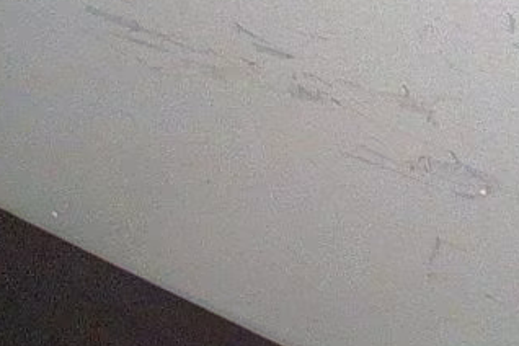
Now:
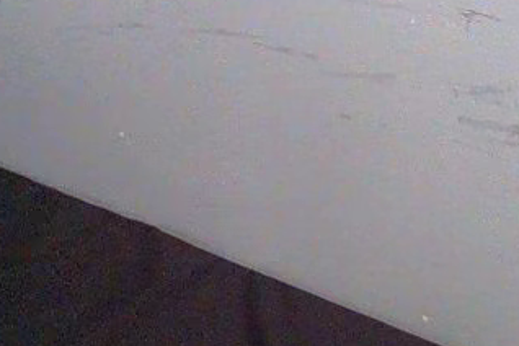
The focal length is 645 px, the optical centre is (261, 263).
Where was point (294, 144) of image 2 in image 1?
out of view
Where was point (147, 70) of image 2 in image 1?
out of view
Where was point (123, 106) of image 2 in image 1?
out of view
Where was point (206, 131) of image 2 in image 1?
out of view
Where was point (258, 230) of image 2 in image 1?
out of view
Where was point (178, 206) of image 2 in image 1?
out of view
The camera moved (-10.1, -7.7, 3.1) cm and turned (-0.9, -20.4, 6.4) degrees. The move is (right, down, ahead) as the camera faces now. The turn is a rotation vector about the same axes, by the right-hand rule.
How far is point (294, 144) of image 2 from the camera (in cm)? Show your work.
In image 1: out of view, so can't triangulate
Estimated depth ≈ 46.3 cm
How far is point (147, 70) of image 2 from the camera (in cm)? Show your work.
In image 1: out of view, so can't triangulate
Estimated depth ≈ 50.8 cm
